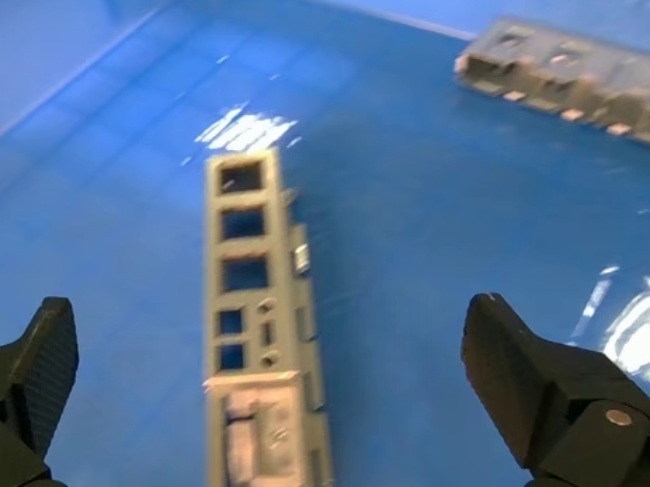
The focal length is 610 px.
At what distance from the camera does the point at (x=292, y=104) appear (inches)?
11.1

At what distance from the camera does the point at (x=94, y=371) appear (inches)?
7.9

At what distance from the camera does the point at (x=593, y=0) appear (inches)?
10.6

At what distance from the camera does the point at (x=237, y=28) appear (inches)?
12.6

